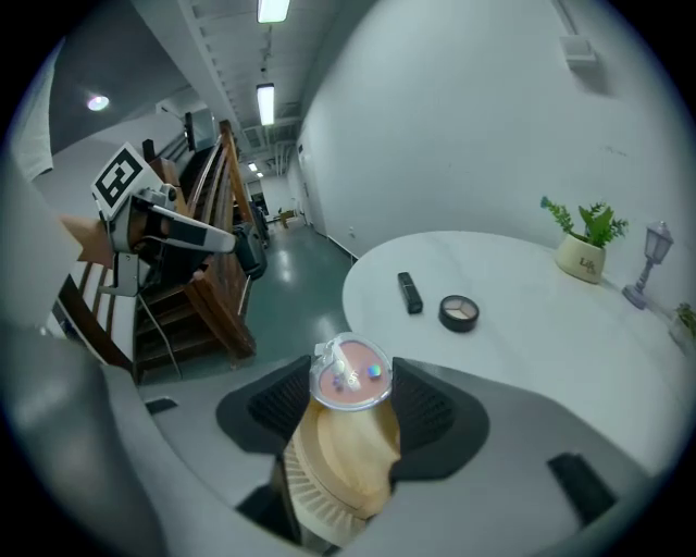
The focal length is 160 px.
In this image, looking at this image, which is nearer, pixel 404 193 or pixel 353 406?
pixel 353 406

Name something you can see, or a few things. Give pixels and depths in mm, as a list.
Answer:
- round pink blush compact [350,374]: 97 mm

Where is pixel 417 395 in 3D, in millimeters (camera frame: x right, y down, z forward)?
(32, 58, 67)

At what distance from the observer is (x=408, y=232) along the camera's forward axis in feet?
3.22

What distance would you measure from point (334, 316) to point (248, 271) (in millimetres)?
1434

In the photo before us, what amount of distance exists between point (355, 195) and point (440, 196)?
1.00 m

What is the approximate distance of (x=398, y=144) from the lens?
76.2 centimetres

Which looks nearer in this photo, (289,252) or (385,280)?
(385,280)

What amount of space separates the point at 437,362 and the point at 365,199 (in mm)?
1413

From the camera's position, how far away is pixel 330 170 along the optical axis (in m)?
1.87

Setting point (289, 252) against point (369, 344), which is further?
point (289, 252)

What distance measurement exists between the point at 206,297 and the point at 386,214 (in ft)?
4.19

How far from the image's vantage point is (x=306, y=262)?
2329mm

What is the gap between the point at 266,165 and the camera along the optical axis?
12.256ft

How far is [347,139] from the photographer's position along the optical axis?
1.24 meters

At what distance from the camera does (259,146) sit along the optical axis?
3.17 metres

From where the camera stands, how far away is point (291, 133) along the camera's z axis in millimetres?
2982

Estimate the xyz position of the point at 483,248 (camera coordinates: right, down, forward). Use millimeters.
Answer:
(331, -73, 348)
